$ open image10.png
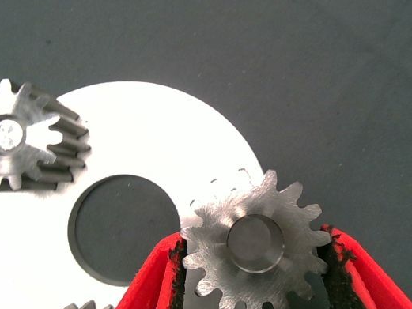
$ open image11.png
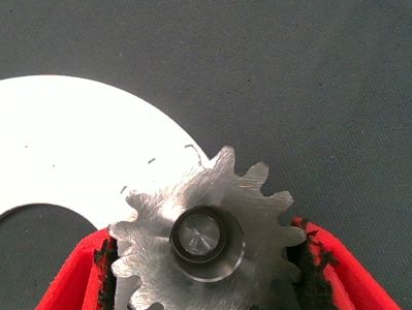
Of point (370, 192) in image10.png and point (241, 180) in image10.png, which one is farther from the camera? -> point (370, 192) in image10.png
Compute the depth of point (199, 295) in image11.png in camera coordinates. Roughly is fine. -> 3 in
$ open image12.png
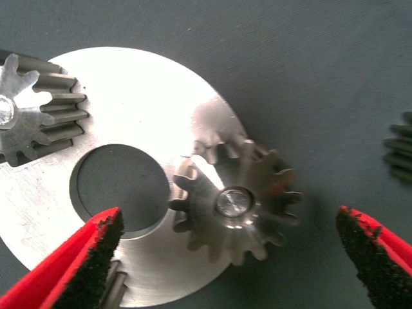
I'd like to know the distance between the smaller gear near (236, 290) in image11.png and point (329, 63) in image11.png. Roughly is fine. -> 4 in
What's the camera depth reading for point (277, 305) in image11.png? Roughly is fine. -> 3 in
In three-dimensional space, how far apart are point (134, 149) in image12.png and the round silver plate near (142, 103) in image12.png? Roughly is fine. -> 1 in
